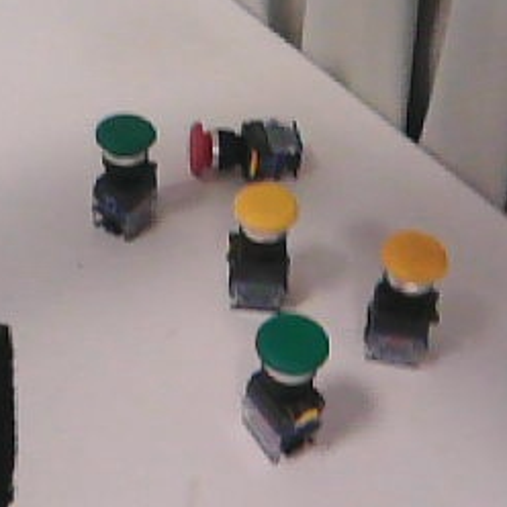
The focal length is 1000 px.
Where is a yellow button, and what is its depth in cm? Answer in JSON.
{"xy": [264, 205], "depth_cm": 59.0}
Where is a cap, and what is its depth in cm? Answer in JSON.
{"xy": [291, 342], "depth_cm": 51.9}
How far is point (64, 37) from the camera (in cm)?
83.2
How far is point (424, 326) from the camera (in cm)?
58.9
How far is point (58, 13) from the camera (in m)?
0.859
